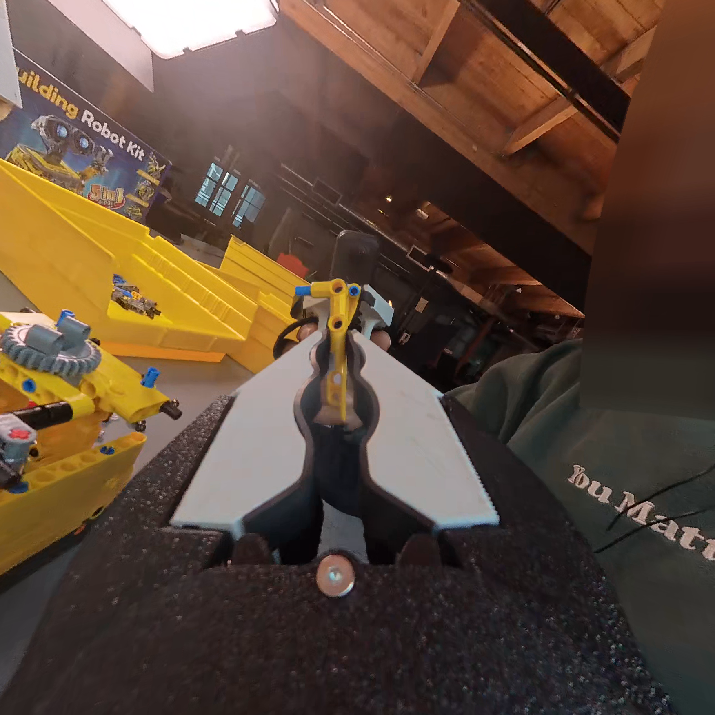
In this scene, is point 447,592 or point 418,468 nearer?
point 447,592

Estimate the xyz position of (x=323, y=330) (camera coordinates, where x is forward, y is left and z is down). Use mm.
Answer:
(129, 14, -10)

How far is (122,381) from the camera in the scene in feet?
0.443

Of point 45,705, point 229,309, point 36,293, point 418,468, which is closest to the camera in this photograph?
point 45,705

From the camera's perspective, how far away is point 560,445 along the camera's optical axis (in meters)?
0.300

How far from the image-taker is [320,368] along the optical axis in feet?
0.396

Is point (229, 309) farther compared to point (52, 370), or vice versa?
point (229, 309)

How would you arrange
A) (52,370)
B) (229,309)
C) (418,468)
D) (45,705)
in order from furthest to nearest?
(229,309) > (52,370) > (418,468) > (45,705)

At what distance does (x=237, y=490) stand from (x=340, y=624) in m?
0.033

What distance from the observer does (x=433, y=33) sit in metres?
2.883

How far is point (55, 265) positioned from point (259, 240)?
5104 millimetres

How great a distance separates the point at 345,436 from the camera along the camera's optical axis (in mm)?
369

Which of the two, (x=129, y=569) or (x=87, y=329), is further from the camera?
(x=87, y=329)

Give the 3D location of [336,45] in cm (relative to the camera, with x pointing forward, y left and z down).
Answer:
(337.2, 22.8, -309.4)

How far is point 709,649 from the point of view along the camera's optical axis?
16.2 cm

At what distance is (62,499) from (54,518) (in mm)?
11

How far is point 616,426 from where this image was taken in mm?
274

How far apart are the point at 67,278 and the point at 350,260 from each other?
0.898ft

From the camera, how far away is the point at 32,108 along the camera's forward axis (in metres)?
0.432

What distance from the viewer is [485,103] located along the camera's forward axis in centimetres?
360.3

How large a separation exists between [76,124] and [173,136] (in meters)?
0.191

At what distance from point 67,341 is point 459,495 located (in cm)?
14.7

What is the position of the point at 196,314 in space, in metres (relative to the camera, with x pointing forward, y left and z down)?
(0.499, 0.251, -0.065)
